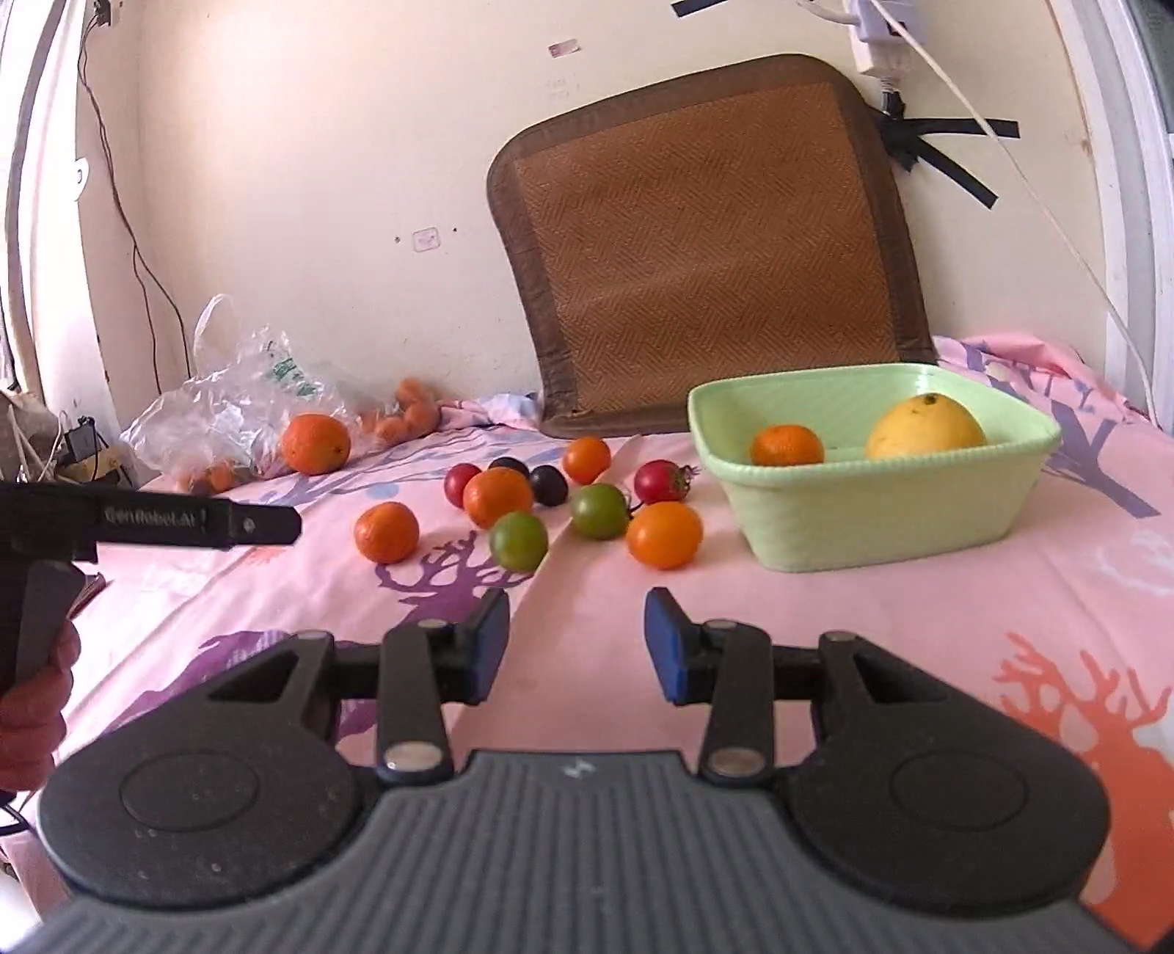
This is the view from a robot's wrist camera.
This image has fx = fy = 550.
From the viewpoint of someone looking out from the camera, is the tangerine at (389, 528) on their left or right? Left.
From the middle of the image, which direction, left or right, should a sideways sweep go so that it reaches the border having never met the tangerine at (389, 528)? Right.
